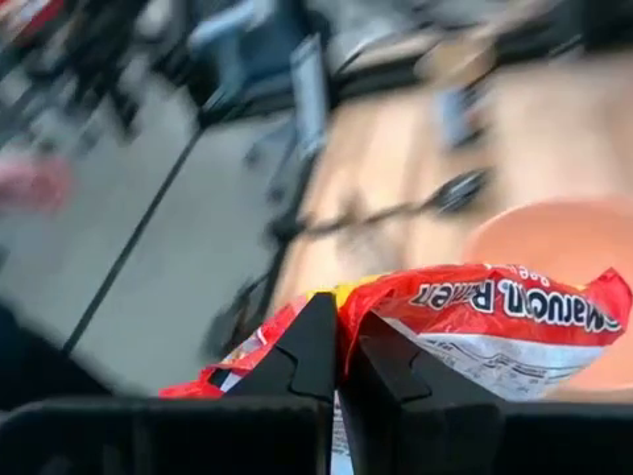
spatial distance pixel column 131, row 372 to pixel column 371, row 257 (millimetres): 1430
pixel column 300, row 329 vs pixel column 131, row 372 nearer: pixel column 300, row 329
viewer distance to pixel column 550, row 77 (millimetres): 540
pixel column 450, row 306 observed depth (millimetres): 110
camera proximity pixel column 30, row 301 vs pixel column 371, row 257: pixel column 371, row 257
pixel column 536, row 69 camera depth (millimetres): 560
